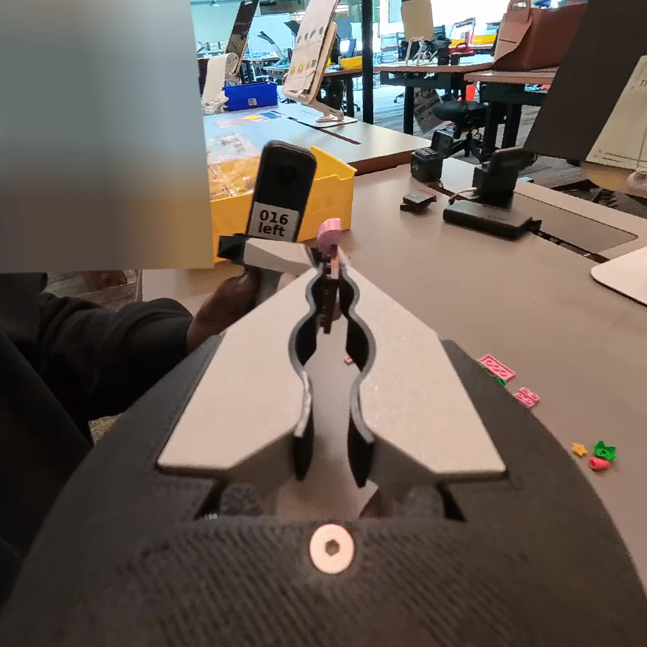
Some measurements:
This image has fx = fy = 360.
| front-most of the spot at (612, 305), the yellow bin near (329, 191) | spot at (612, 305) |
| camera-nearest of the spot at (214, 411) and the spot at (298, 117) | spot at (214, 411) |
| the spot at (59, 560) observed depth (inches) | 2 |
